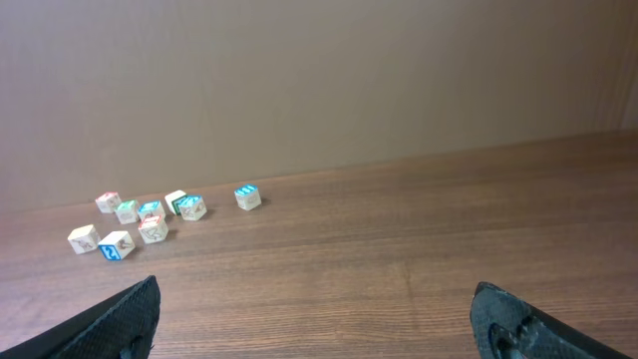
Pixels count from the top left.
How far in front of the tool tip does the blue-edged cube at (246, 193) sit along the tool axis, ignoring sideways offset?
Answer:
approximately 15.6 inches
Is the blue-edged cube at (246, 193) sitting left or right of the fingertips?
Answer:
left
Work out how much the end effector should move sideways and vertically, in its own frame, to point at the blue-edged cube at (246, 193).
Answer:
left 4.6 inches, down 6.7 inches
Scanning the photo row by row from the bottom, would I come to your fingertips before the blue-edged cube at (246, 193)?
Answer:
yes
